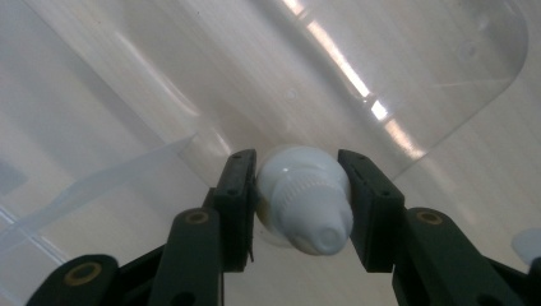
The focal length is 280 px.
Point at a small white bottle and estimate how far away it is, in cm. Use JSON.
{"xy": [305, 213], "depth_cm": 7.2}
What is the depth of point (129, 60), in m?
0.143
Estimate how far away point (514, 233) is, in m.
0.160
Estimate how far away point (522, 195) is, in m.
0.155
